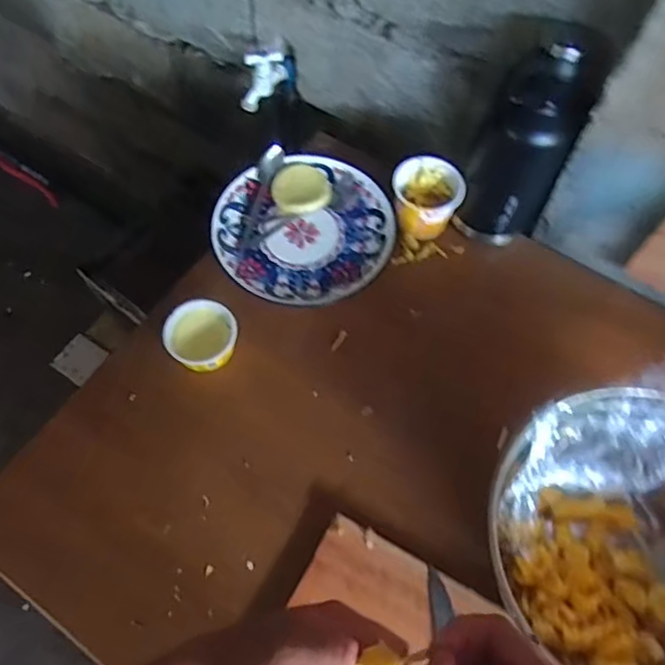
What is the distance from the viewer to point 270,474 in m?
0.742

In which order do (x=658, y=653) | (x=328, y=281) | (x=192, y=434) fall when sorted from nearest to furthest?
(x=658, y=653) < (x=192, y=434) < (x=328, y=281)

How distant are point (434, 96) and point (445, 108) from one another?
1.00 inches

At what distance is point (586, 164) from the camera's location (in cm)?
79.1

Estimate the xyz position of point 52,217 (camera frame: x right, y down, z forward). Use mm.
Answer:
(-949, -389, 1980)

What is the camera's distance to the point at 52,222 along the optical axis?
77.53 inches

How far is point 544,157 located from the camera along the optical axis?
82.6cm

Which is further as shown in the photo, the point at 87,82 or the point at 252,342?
the point at 87,82

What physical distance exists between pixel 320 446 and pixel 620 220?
503mm

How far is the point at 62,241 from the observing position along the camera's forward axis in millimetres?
1960

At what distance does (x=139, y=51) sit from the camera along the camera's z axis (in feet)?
4.384

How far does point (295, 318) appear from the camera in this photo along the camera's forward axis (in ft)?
2.741

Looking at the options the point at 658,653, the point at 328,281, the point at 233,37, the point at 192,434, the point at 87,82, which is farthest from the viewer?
the point at 87,82

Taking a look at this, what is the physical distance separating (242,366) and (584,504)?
455 mm

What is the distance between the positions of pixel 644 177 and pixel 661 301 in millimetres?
219

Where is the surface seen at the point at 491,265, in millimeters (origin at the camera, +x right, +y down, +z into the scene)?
(249, -104, 951)

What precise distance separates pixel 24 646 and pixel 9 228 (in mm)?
1253

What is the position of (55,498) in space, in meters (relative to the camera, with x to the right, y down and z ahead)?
(-0.341, 0.204, 0.705)

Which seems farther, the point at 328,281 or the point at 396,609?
the point at 328,281

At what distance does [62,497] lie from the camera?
27.83 inches

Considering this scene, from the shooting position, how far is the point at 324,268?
0.881m

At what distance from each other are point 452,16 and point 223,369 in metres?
0.567
